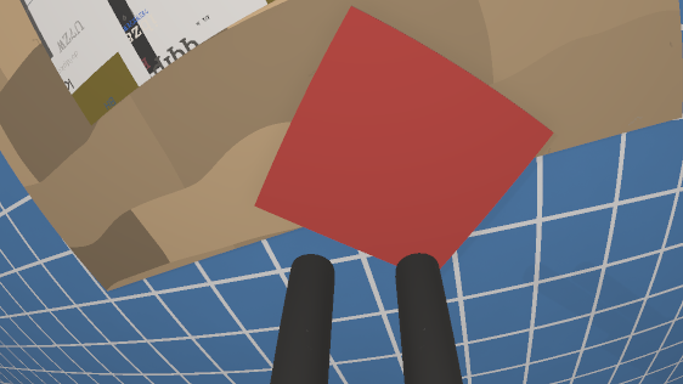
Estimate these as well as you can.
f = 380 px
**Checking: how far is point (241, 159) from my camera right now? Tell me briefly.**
About 158 millimeters from the camera.

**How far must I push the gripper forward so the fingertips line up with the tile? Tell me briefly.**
Estimated 65 millimeters.

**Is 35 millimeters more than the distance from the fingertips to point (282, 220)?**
No.

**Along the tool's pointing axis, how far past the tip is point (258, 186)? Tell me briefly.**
Roughly 68 millimeters.

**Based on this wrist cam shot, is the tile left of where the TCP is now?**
No.

